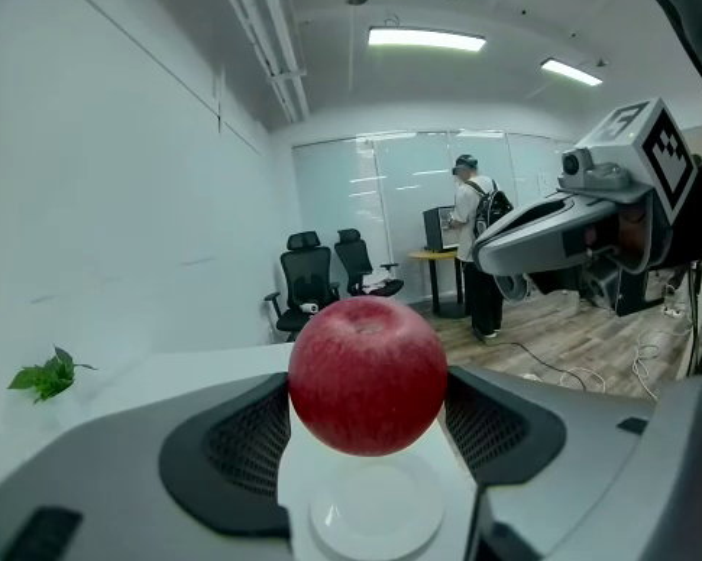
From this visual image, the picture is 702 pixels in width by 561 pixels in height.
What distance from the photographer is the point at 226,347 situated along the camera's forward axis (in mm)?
1254

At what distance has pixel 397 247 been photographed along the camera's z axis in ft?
9.554

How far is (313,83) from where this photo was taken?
232.7 cm

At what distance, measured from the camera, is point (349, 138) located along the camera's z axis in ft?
8.402

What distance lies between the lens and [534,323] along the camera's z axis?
1724mm

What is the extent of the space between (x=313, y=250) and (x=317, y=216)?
756 millimetres

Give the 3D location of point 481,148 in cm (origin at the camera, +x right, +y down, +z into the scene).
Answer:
(195.3, -198.6, 263.7)

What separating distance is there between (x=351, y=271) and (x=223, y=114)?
6.528 feet

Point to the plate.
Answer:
(375,528)

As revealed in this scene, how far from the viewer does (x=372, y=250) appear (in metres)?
2.909

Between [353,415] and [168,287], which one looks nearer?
[353,415]

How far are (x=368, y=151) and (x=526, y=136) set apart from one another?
281.0 centimetres

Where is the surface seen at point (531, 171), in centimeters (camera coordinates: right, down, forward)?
(303.2, -181.1, 273.7)

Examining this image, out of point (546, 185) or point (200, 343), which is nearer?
point (200, 343)

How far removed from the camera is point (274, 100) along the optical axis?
7.749ft

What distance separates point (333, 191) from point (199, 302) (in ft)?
7.163

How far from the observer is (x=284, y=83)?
167.9 cm

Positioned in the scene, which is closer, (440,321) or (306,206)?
(440,321)
